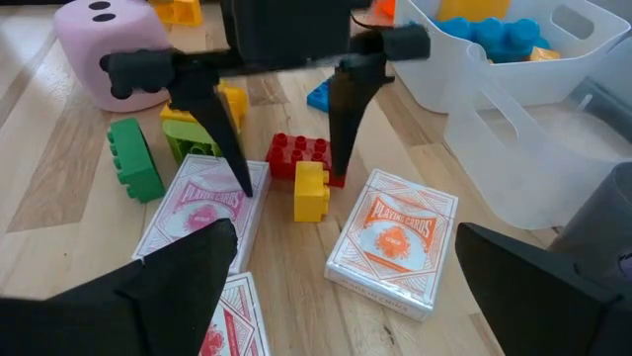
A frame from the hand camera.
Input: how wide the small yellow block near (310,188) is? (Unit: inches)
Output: 0.9 inches
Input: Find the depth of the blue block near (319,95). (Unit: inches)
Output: 12.7 inches
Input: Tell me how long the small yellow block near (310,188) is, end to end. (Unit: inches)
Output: 1.7 inches
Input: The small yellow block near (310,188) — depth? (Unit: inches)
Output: 8.5 inches
